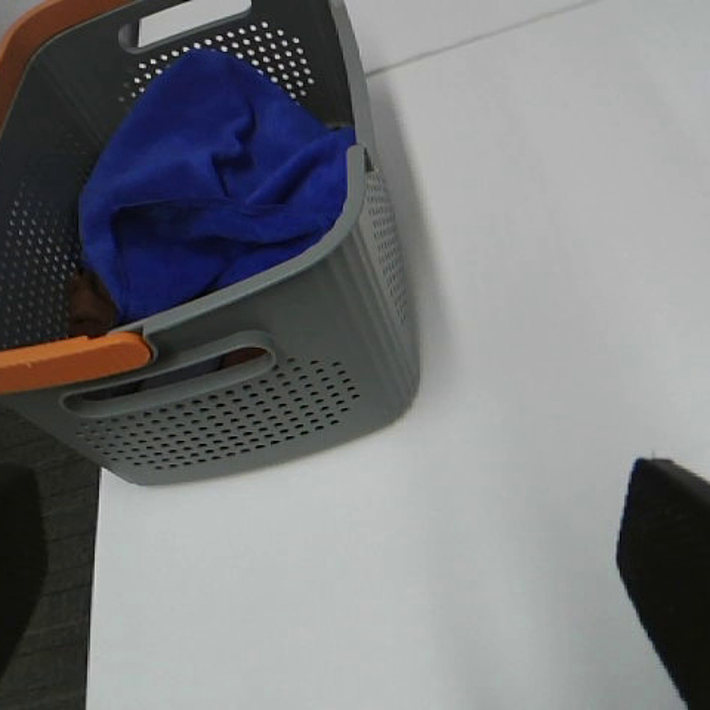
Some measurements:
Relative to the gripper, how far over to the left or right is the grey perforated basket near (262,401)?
36 mm left.

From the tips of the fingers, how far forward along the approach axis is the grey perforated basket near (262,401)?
272 mm.

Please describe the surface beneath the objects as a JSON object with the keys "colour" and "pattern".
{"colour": "white", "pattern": "plain"}

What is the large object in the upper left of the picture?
It is a grey perforated basket with orange handles.

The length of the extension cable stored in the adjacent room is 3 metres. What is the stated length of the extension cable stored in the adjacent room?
3 metres

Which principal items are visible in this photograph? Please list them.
Grey basket, blue cloth, white surface, black gripper fingers

